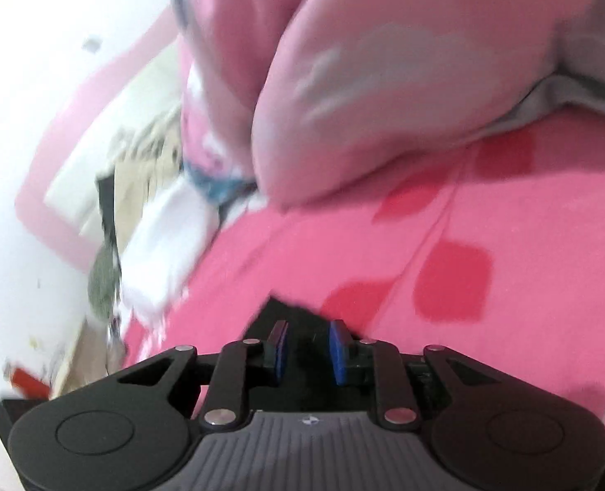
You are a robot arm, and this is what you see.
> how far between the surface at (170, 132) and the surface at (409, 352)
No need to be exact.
51 centimeters
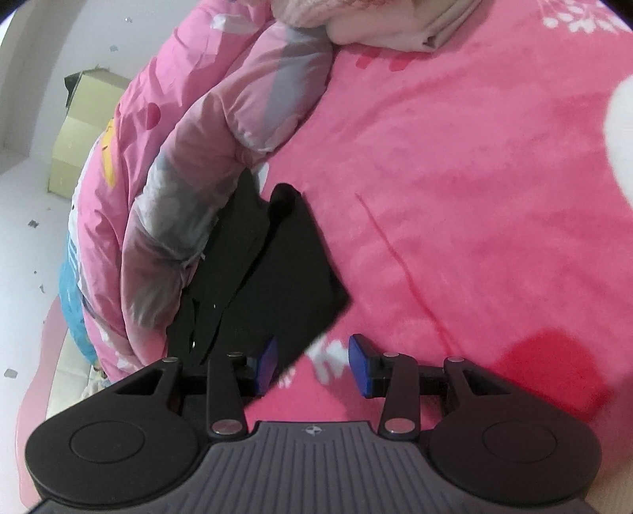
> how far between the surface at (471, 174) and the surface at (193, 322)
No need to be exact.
45 centimeters
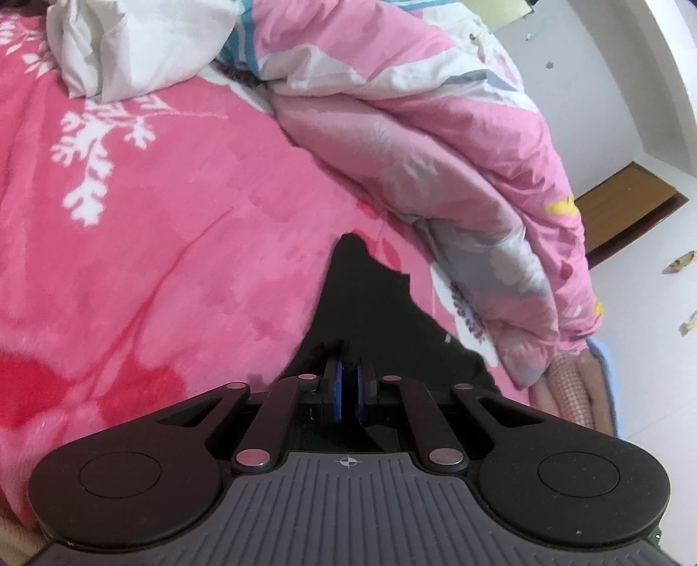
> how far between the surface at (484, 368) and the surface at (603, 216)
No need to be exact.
227 centimeters
